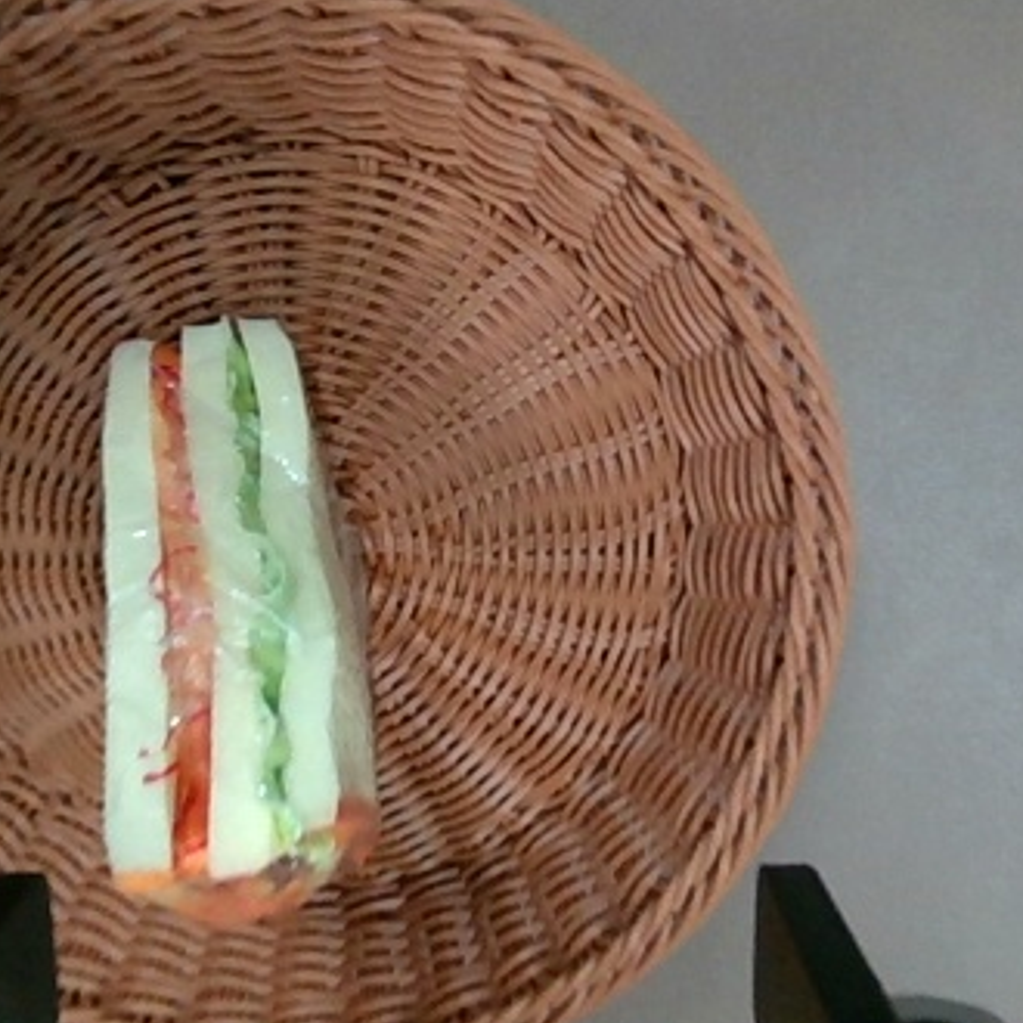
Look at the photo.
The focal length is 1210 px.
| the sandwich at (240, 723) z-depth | 24.0 centimetres |
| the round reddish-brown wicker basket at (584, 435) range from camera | 32.9 centimetres |
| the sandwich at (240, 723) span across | 5.3 centimetres |
